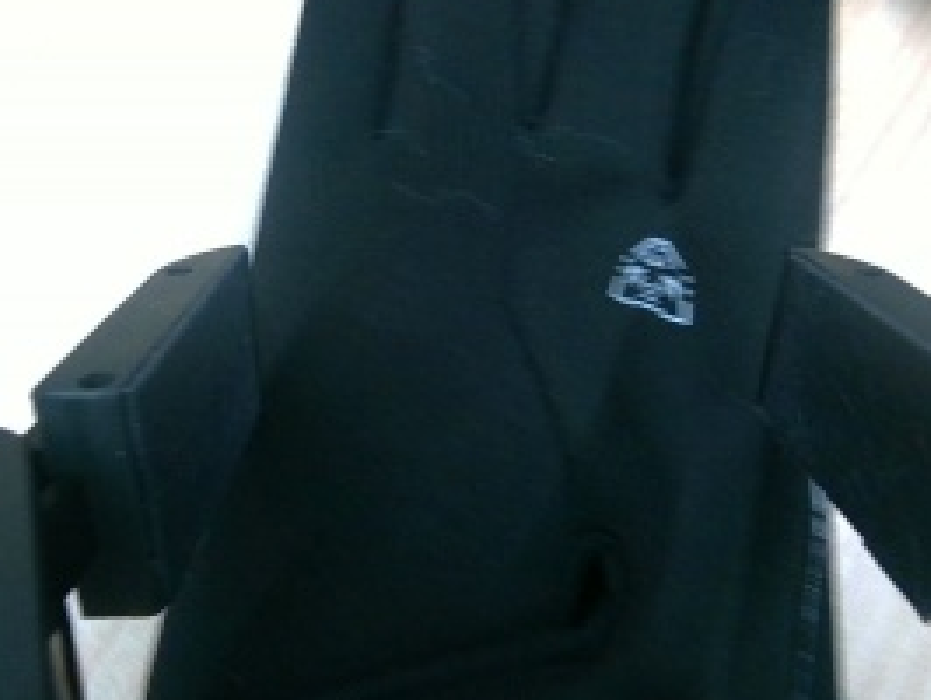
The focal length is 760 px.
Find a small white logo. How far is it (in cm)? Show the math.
Pixel: (649, 285)
Opposite edges: (617, 260), (692, 290)
Size in the image = √((692 - 617)² + (290 - 260)²) = 81 px
Physical size ≈ 1.5 cm
Depth = focal length × physical size / size in the image = 760 × 1.5 / 81 = 14.1 cm
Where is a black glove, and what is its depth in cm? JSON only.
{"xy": [509, 551], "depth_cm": 12.5}
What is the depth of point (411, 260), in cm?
14.5
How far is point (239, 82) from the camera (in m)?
0.160
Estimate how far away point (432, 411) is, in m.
0.134
